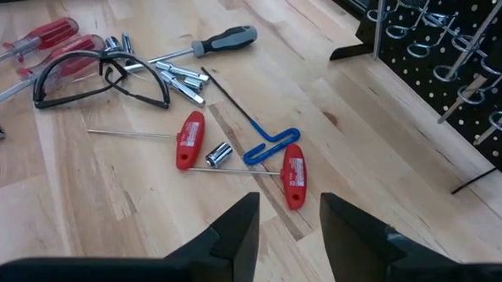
In which horizontal direction in the image must the grey-handled screwdriver seen at (238, 37) be moved to line up with the gripper?
Right

The blue-handled hex key seen at (255, 156) to the right of fingertips? Yes or no?
No

In image coordinates, must the blue-handled hex key seen at (255, 156) move up or down to reach the grey-handled screwdriver seen at (238, 37)?
Up

